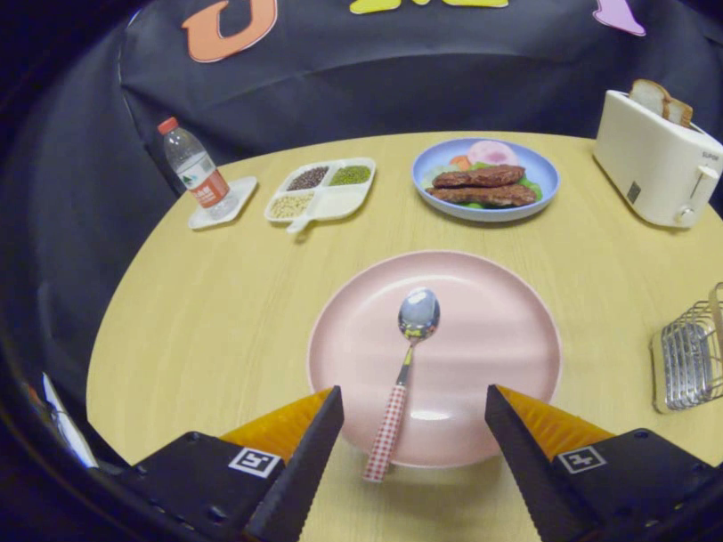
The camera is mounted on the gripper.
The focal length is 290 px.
[request] How far does the camera sit from the point at x=312, y=427? A rough figure will do.
[reply] 103mm
[request] How far does the camera sit from the point at x=201, y=343? A rough figure will do.
[reply] 284mm
[request] How far does the camera sit from the point at x=340, y=231? A rough figure will do.
[reply] 356mm
[request] How far does the camera sit from the point at x=199, y=367? A rough figure will do.
[reply] 260mm
